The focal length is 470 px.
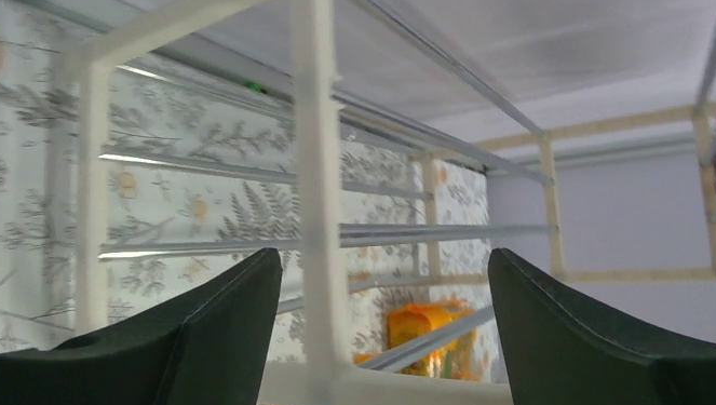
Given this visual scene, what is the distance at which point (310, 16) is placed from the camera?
0.17m

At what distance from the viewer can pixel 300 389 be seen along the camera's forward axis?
165 mm

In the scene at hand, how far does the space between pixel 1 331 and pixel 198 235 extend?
129 millimetres

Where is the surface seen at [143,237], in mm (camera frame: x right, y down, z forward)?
(-143, 23, 321)

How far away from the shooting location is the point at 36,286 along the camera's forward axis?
0.875 feet

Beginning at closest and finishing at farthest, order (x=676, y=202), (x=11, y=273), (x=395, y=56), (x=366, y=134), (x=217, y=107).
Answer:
(x=11, y=273), (x=217, y=107), (x=395, y=56), (x=366, y=134), (x=676, y=202)

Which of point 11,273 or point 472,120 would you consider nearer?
point 11,273

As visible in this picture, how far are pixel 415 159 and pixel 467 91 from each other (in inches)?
5.53

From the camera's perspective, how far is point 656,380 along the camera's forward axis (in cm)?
5.4

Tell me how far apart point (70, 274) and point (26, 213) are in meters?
0.04

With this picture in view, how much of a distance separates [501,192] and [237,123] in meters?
0.72

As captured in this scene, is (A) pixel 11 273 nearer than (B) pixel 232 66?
Yes

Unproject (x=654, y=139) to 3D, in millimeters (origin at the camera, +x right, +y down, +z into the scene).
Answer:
(544, -115, 805)

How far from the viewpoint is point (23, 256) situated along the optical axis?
26.3 centimetres

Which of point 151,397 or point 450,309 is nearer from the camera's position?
point 151,397

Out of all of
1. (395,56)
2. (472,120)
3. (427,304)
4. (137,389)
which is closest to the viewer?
(137,389)

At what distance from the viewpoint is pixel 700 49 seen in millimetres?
428

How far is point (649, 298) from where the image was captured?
0.82 metres

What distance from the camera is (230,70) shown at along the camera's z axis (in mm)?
385

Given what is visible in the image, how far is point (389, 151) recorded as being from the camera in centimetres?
60.7

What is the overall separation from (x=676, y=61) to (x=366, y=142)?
34.6 cm

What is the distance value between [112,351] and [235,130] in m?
0.35

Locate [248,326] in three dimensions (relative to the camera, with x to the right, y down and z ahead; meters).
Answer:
(-0.026, 0.030, 0.115)
